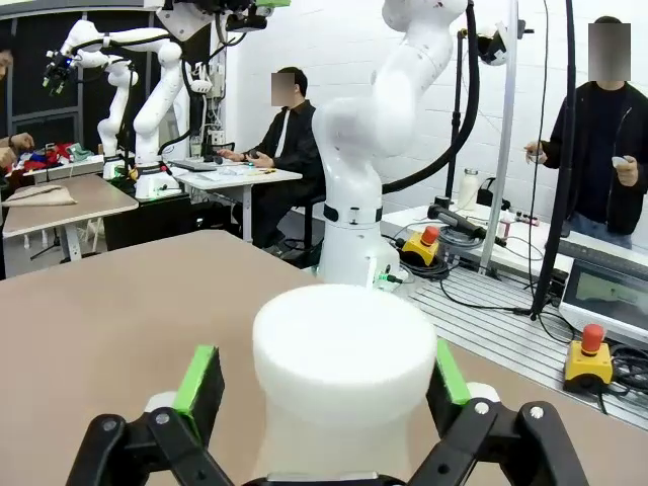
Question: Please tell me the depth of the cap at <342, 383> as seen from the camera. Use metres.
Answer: 0.077 metres or so.

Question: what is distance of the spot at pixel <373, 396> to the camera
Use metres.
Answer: 0.078 metres or so.

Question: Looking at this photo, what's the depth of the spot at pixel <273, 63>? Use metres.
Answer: That's 3.709 metres.

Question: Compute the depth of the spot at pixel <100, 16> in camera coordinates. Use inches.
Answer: It's about 129.8 inches away.

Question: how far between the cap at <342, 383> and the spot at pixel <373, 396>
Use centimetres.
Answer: Roughly 0.8 centimetres in a straight line.

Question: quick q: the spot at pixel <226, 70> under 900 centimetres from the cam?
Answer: yes

